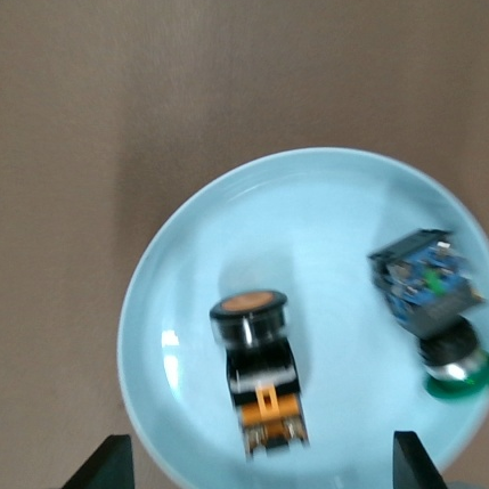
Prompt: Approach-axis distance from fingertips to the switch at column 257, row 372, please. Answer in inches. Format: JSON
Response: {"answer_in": 1.0}

